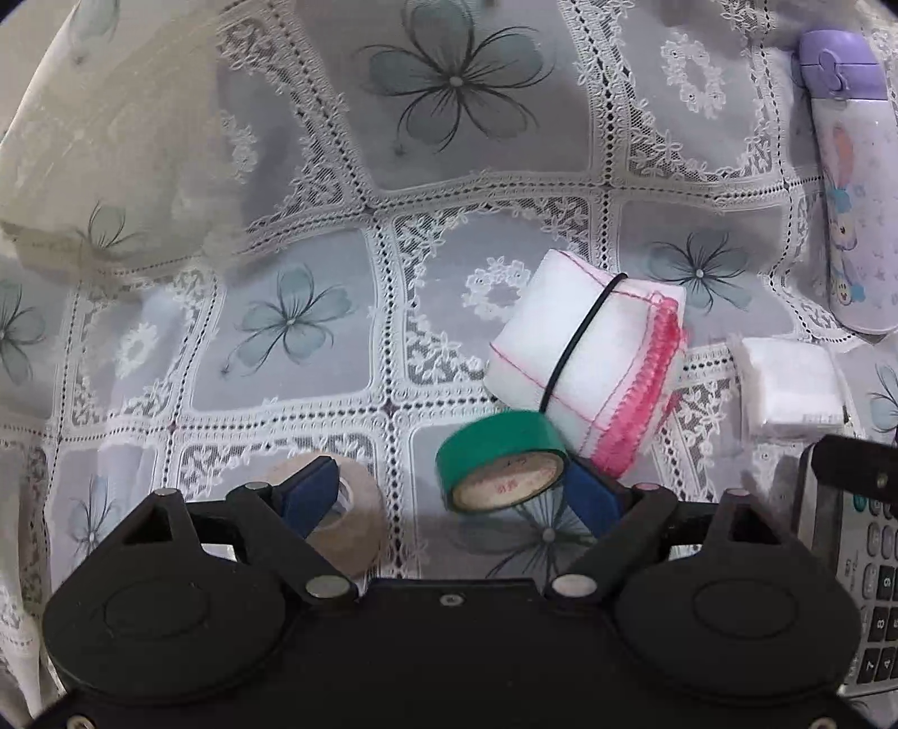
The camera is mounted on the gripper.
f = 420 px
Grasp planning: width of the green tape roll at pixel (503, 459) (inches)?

1.7 in

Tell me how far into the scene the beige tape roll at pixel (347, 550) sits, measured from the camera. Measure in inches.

5.7 in

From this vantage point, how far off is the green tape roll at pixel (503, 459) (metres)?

0.137 m

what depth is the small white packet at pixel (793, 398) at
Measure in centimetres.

14.4 cm

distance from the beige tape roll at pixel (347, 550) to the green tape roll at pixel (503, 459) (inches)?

2.7 in

